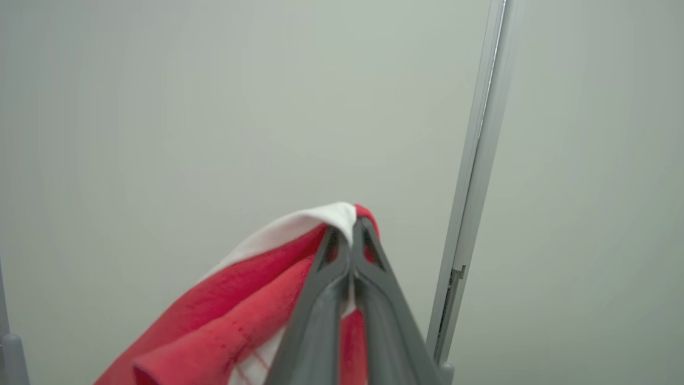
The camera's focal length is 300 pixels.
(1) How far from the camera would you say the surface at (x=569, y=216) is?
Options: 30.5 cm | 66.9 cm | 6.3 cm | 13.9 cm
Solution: 66.9 cm
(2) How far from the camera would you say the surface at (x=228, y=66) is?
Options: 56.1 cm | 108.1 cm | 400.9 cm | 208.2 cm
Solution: 56.1 cm
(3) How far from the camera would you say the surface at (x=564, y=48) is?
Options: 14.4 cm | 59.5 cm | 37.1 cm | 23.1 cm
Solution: 59.5 cm
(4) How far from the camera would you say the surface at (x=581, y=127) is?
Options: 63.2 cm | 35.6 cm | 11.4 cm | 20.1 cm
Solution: 63.2 cm
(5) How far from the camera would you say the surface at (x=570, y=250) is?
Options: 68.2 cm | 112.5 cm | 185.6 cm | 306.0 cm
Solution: 68.2 cm
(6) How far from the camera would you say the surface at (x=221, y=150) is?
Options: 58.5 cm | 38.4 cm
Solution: 58.5 cm
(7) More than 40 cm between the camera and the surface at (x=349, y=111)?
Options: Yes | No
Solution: Yes
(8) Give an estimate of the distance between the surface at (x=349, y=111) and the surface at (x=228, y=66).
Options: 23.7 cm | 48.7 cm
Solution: 23.7 cm
